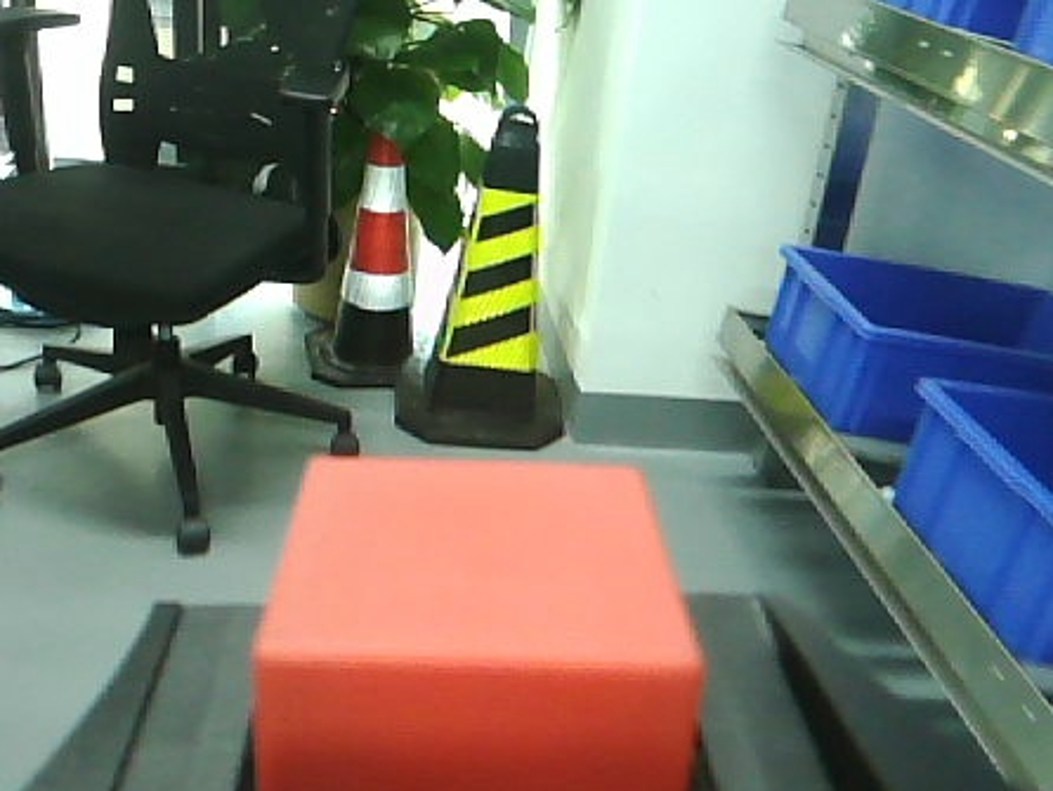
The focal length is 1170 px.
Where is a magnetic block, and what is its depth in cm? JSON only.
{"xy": [482, 667], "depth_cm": 7.9}
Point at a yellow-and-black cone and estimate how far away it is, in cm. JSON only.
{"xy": [482, 395], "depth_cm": 224.2}
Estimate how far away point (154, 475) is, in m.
2.01
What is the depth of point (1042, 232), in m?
2.08
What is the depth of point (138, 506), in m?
1.92
